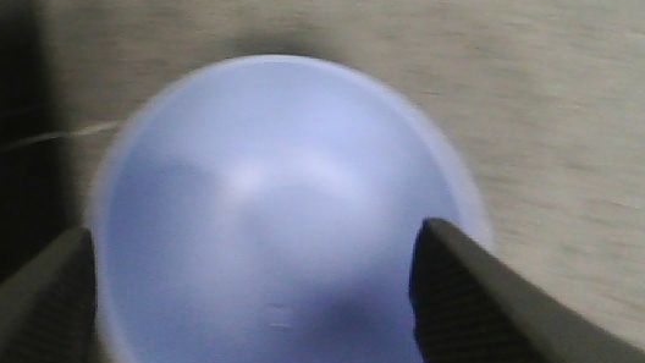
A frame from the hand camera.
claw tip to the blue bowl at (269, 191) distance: 0.181 meters
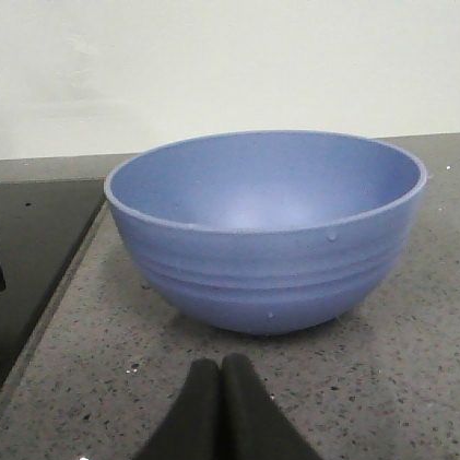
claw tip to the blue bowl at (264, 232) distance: 0.084 meters
